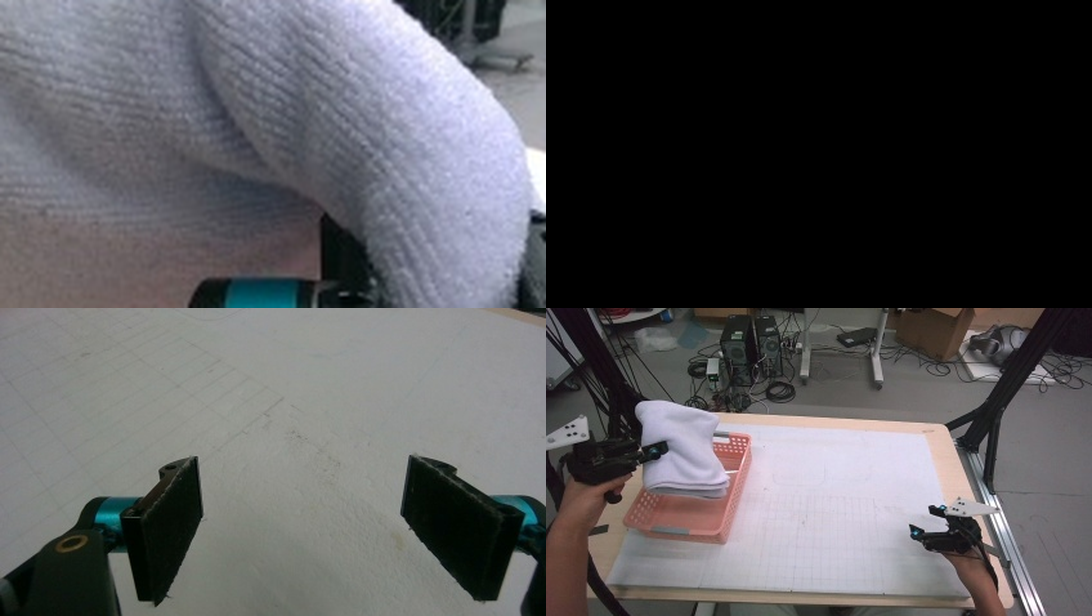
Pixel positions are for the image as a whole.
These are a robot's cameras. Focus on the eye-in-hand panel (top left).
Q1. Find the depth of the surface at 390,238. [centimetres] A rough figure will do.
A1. 8 cm

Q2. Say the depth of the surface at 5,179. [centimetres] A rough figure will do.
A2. 10 cm

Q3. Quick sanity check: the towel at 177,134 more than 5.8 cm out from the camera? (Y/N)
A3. Y

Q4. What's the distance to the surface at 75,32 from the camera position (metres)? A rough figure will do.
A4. 0.09 m

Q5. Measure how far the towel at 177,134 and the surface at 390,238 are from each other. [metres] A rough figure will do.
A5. 0.03 m

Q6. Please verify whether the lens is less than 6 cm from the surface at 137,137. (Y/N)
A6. N

